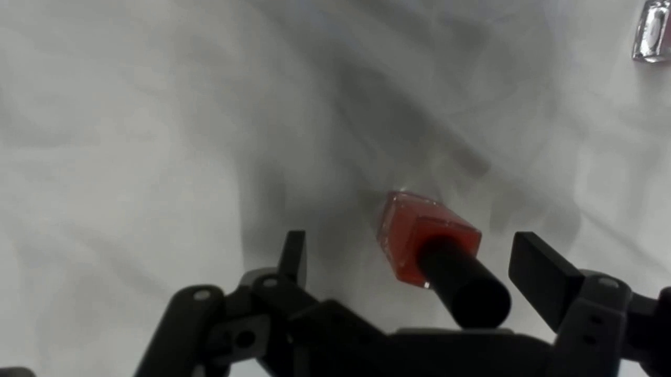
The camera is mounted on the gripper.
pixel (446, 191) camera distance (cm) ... 18
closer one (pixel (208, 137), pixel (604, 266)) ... pixel (208, 137)
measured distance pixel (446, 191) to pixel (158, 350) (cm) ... 14
